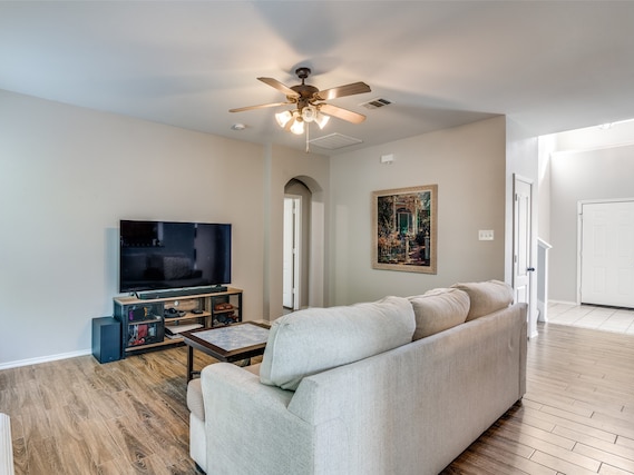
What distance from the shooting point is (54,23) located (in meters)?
2.24

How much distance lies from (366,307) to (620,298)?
704 cm

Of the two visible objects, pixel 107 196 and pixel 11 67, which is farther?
pixel 107 196

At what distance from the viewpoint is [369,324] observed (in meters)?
1.55

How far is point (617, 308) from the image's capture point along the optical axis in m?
6.41

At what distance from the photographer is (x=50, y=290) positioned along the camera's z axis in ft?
11.6

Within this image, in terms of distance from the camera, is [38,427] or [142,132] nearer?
[38,427]

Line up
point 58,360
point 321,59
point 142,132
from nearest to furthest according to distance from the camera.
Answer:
point 321,59 → point 58,360 → point 142,132

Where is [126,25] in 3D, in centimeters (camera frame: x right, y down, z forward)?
(-126, -140, 226)

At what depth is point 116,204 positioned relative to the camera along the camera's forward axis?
3.94 meters

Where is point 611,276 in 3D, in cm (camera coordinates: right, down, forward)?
(534, 71, 647)

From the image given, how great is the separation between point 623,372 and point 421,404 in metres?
3.10

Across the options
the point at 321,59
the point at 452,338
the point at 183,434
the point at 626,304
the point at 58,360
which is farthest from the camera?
the point at 626,304

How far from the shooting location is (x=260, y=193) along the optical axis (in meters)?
5.28

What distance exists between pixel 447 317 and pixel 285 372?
108cm

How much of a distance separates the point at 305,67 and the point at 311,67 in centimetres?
5

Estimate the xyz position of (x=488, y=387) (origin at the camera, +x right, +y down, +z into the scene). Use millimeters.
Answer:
(1091, 958, 2248)

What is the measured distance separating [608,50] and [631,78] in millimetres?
732

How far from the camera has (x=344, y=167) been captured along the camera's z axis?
5808 millimetres

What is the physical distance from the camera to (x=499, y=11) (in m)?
2.16

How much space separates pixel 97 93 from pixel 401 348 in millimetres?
3625

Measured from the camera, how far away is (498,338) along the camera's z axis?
7.63ft

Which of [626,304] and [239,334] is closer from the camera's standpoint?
[239,334]
